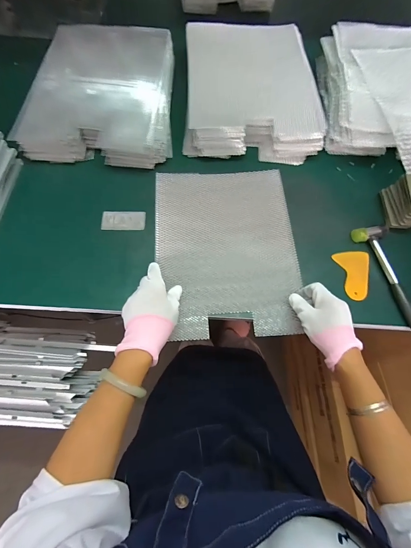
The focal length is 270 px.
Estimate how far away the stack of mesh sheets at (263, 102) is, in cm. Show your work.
Opposite edges: (186, 115), (324, 115)
Actual size ≈ 30.8 cm
Size in the image = 324 − 186 = 138 px
Distance = focal length × actual size ÷ size in the image = 270 × 30.8 ÷ 138 = 60.3 cm
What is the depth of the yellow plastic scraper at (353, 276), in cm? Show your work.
Opposite edges: (354, 251), (354, 301)
Actual size ≈ 9.0 cm
Size in the image = 301 − 251 = 50 px
Distance = focal length × actual size ÷ size in the image = 270 × 9.0 ÷ 50 = 48.6 cm
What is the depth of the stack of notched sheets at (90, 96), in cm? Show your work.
Opposite edges: (8, 134), (171, 134)
Actual size ≈ 34.7 cm
Size in the image = 171 − 8 = 163 px
Distance = focal length × actual size ÷ size in the image = 270 × 34.7 ÷ 163 = 57.5 cm
